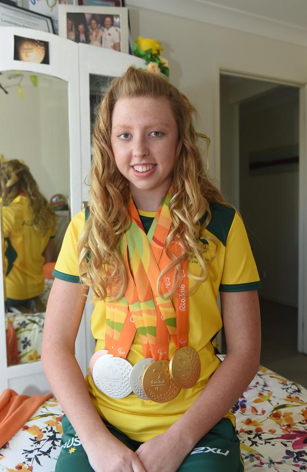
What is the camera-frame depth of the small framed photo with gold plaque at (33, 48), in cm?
197.7
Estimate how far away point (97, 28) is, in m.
2.252
